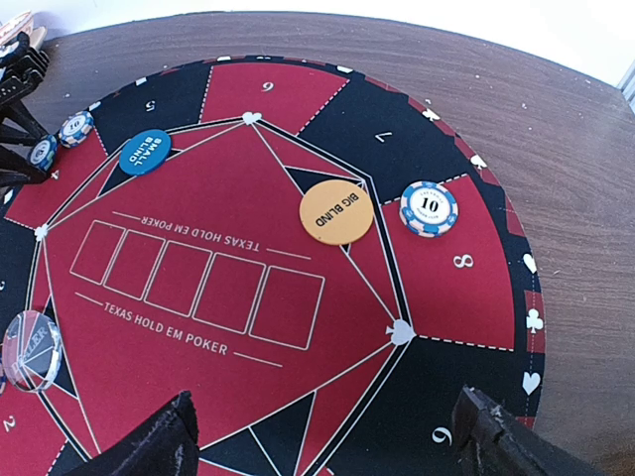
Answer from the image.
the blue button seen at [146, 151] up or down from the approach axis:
up
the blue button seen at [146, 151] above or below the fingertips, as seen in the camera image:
above
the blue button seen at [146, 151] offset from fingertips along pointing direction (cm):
19.2
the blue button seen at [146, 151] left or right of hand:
left
